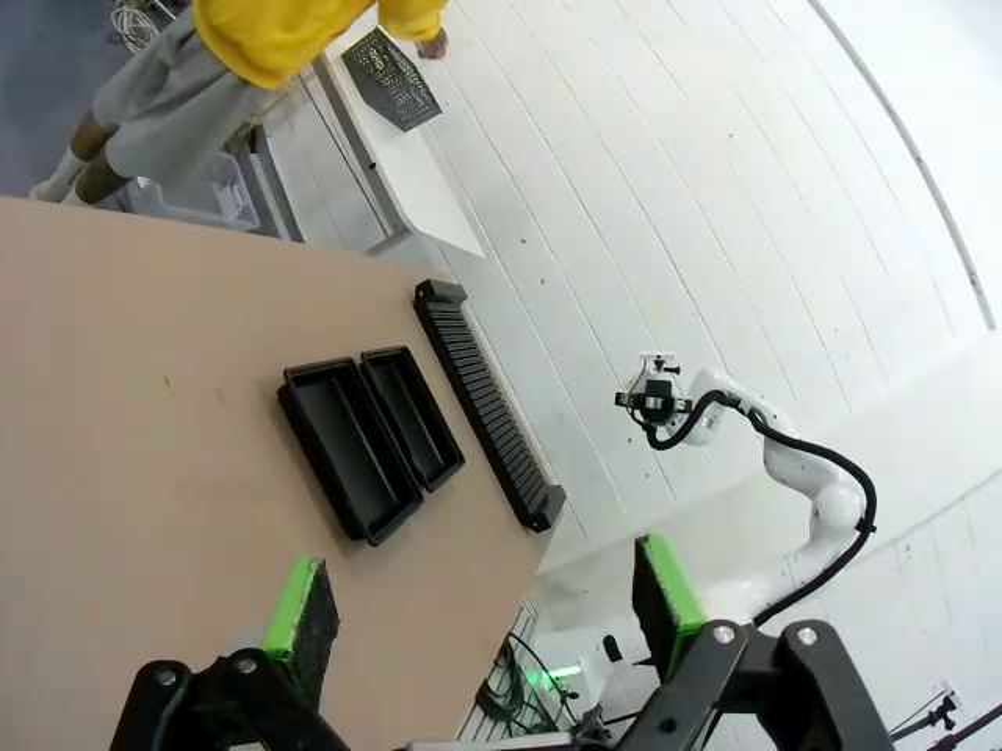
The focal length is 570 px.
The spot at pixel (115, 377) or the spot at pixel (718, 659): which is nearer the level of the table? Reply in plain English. It's the spot at pixel (115, 377).
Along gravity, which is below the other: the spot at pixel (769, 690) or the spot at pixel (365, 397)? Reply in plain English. It's the spot at pixel (365, 397).
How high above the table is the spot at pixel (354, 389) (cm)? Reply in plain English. It's 2.2 centimetres up.
